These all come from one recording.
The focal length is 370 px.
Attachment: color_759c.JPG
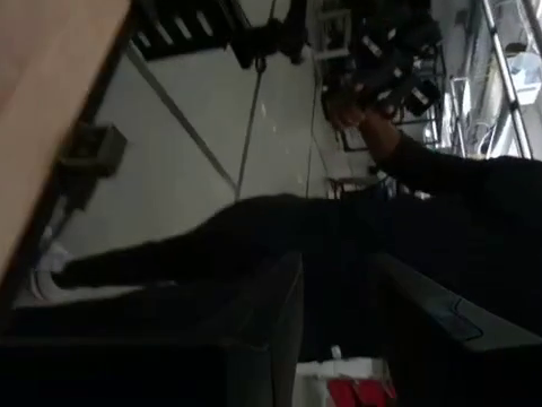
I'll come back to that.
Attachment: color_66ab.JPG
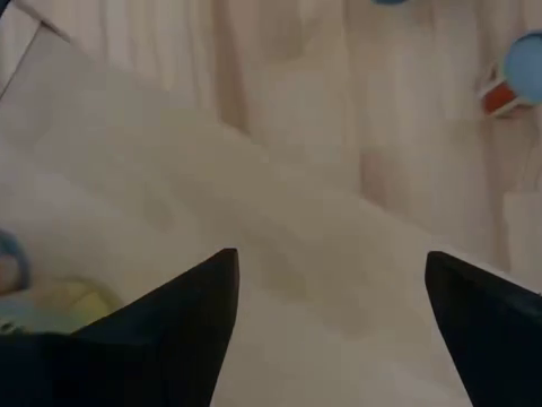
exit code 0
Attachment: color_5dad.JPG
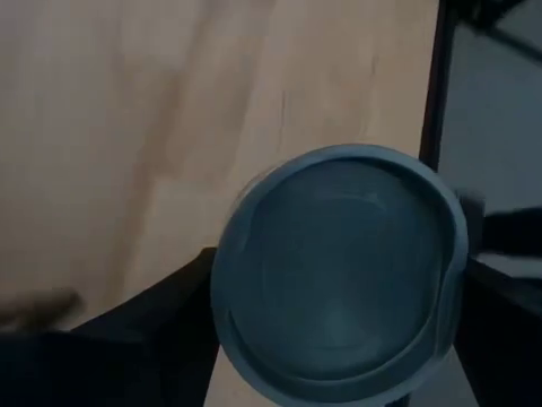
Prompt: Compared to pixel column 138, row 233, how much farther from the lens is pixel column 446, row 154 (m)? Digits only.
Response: 0.07

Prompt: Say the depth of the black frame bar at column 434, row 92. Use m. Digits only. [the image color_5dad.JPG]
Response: 0.32

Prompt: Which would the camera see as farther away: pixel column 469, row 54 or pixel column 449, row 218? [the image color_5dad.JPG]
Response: pixel column 469, row 54

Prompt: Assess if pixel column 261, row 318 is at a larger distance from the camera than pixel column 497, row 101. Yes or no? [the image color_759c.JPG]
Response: no

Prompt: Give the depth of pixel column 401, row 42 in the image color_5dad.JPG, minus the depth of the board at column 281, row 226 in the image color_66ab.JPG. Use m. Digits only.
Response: 0.09

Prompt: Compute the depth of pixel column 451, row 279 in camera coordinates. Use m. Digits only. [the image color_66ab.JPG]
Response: 0.09

